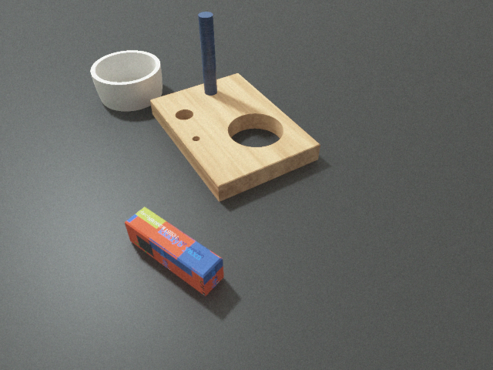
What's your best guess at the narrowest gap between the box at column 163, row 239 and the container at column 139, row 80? approx. 11.2 cm
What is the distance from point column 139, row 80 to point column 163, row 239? approx. 13.9 cm
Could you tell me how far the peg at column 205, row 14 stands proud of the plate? approx. 5.6 cm
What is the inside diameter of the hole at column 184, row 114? approx. 1.2 cm
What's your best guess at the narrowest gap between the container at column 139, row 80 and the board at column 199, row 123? approx. 0.9 cm
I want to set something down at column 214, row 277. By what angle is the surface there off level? approx. 90°
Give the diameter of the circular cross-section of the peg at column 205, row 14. approx. 0.9 cm
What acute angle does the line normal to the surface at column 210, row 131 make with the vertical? approx. 0°
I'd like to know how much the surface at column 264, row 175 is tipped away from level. approx. 90°
